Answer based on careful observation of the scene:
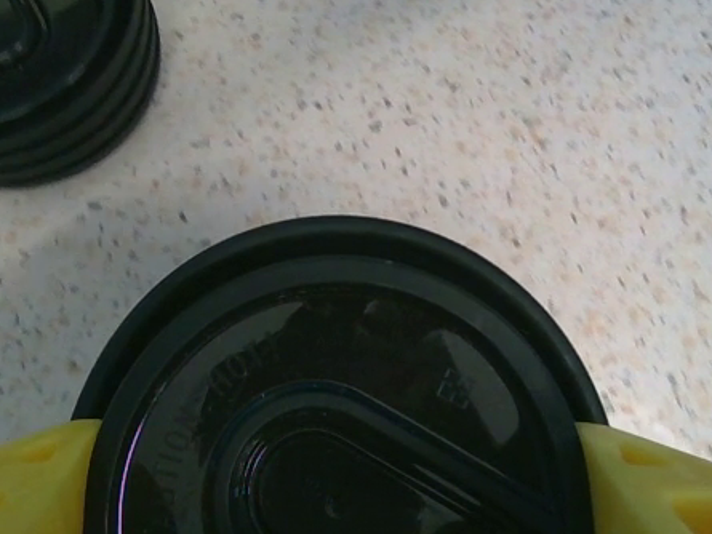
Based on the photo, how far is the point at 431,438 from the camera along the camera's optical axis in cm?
9.1

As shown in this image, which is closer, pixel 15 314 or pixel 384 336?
pixel 384 336

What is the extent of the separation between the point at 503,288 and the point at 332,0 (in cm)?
16.1

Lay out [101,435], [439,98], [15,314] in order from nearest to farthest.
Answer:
1. [101,435]
2. [15,314]
3. [439,98]

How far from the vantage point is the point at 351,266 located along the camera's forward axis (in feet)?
0.315

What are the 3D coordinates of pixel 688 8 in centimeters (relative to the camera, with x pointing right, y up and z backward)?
(12.4, 9.6, -23.1)

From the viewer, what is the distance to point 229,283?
94mm

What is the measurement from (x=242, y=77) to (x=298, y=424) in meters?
0.154

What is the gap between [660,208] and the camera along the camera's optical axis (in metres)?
0.212

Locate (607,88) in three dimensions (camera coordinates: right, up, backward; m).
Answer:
(0.089, 0.063, -0.221)

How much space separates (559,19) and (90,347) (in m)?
0.198

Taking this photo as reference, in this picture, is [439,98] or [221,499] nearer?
[221,499]

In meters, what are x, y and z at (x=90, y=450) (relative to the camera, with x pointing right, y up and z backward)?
(-0.036, -0.025, -0.085)

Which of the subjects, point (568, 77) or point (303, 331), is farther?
point (568, 77)

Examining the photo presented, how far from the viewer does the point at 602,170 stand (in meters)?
0.214

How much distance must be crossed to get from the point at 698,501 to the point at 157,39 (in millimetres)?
182

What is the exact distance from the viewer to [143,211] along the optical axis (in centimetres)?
19.9

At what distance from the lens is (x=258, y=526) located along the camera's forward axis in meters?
0.087

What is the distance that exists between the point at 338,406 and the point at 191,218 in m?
0.126

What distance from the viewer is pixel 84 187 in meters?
0.200

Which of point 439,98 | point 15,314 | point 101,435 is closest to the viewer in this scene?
point 101,435

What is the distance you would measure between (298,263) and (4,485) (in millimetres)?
48

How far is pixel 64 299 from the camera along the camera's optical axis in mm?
191
